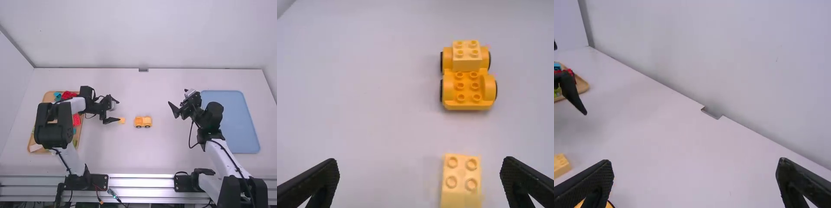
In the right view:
<question>Where does the loose block located at (560,164) sit laterally compared with the fingertips? Answer in millimeters.</question>
<answer>left: 247 mm</answer>
<question>How far should I advance the hand so its fingertips are level with the loose block located at (560,164)? Answer in millimeters.</question>
<answer>162 mm</answer>
